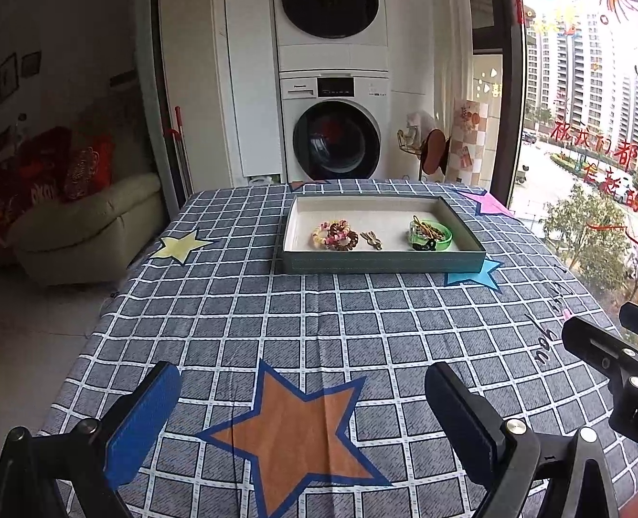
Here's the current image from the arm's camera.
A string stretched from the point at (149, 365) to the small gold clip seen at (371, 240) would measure 36.4 cm.
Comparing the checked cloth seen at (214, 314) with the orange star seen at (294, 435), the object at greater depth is the checked cloth.
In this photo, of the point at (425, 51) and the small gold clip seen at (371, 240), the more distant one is the point at (425, 51).
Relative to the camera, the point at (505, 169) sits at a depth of 122.1 cm.
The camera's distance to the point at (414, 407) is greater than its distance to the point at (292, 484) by 5.4 cm.
